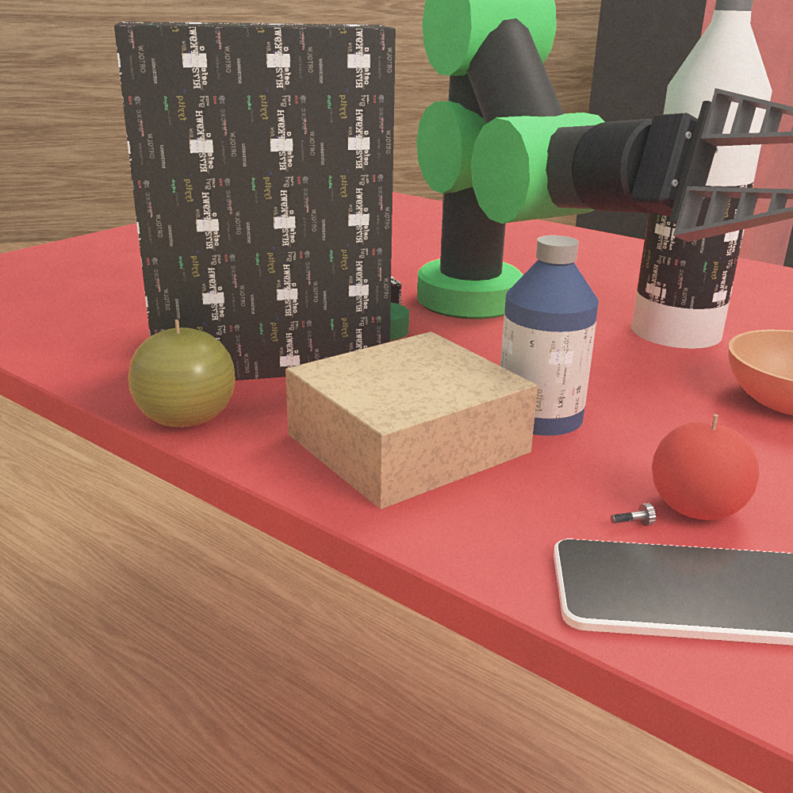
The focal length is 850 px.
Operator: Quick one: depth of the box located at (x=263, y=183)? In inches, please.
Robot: Close to 26.0 in.
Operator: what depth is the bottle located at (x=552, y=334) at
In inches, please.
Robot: Maybe 24.1 in.
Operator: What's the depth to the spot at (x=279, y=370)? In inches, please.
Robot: 28.8 in.
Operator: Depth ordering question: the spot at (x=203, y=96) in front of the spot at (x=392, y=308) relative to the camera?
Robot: Yep.
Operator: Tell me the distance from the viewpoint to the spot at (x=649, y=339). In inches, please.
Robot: I'd say 32.6 in.
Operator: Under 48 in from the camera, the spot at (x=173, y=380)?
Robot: Yep.
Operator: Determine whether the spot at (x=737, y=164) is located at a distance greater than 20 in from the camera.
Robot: Yep.
